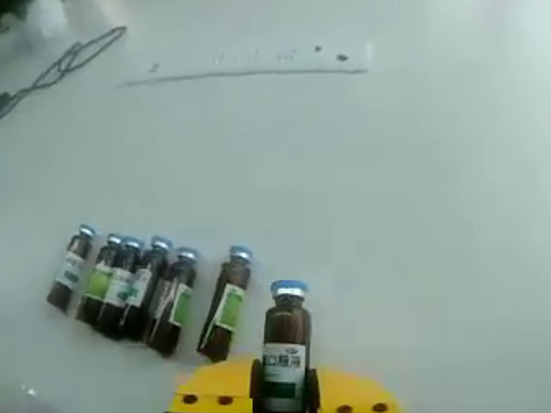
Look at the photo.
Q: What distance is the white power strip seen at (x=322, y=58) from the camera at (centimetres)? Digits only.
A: 34
